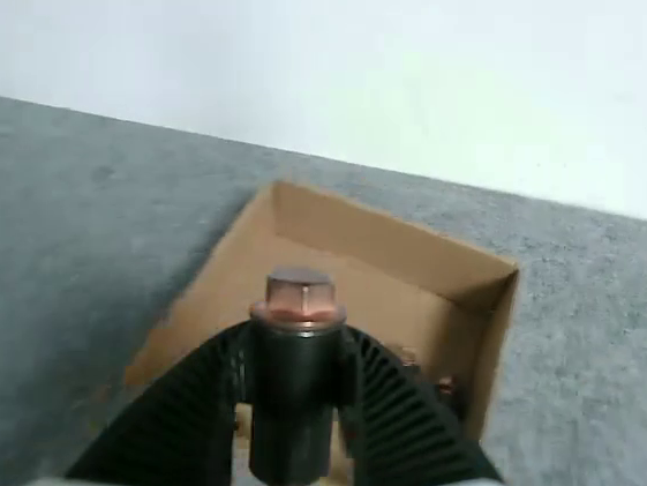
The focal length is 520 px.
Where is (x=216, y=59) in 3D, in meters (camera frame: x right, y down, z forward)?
(-0.074, -0.127, 0.360)

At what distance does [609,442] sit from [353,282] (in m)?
0.16

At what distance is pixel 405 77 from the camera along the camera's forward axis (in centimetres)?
34.1

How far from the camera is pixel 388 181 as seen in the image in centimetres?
38.9

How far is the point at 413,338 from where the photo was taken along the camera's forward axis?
0.31 m

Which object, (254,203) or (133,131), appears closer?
(254,203)

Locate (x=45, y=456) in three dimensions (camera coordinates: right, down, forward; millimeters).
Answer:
(-134, 103, 253)

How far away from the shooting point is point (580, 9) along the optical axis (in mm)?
288

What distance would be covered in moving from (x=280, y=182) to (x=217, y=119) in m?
0.12

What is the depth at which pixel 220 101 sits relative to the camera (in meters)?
0.38

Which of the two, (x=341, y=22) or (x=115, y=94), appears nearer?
(x=341, y=22)

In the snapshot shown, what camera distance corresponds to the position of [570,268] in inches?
13.73

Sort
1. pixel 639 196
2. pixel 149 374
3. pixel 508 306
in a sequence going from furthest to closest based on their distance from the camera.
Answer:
pixel 639 196 > pixel 508 306 > pixel 149 374

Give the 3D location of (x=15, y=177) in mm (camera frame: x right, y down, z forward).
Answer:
(-216, -46, 367)

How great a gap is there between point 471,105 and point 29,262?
299 mm

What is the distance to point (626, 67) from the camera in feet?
1.01

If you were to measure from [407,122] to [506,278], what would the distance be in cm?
13.6

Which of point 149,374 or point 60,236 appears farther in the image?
point 60,236

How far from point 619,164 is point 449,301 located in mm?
158

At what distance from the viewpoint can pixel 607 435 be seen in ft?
0.91

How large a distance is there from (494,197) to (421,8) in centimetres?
14.9

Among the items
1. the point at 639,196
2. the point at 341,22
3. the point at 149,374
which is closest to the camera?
the point at 149,374

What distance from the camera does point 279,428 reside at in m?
0.12
